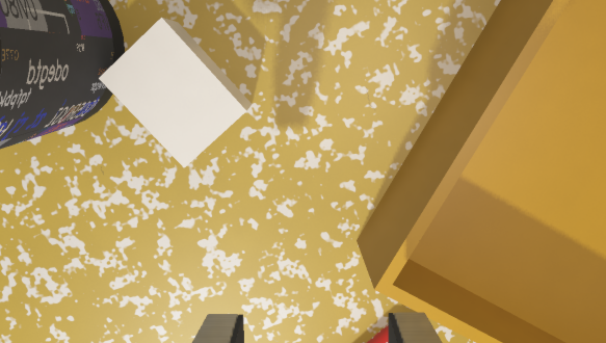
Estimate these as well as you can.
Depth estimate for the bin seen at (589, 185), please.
Estimated at 240mm.

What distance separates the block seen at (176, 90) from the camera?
That's 202mm.

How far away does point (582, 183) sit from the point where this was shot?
I'd estimate 240mm.

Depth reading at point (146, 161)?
The depth is 237mm.

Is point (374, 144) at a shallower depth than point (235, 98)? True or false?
false

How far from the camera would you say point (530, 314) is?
The depth is 250mm.

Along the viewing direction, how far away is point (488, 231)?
Around 243mm.

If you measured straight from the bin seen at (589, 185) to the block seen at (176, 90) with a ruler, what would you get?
Best guess: 167mm.

